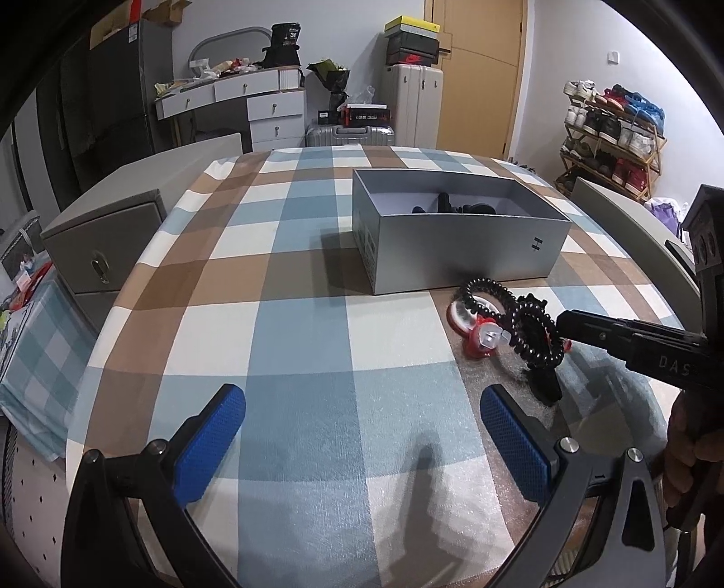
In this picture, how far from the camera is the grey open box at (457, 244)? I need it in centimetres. The camera sees the grey open box at (457, 244) at a depth of 18.3 cm.
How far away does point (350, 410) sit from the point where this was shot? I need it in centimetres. Point (350, 410) sits 14.1 cm from the camera.
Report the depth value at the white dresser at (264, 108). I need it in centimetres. The camera is separated from the white dresser at (264, 108) by 123.7 cm.
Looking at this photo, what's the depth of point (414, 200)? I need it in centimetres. In this image, the depth of point (414, 200) is roughly 25.3 cm.
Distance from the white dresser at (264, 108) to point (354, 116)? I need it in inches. The vector from point (354, 116) to the white dresser at (264, 108) has a length of 21.9 in.
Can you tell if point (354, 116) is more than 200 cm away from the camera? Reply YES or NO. NO
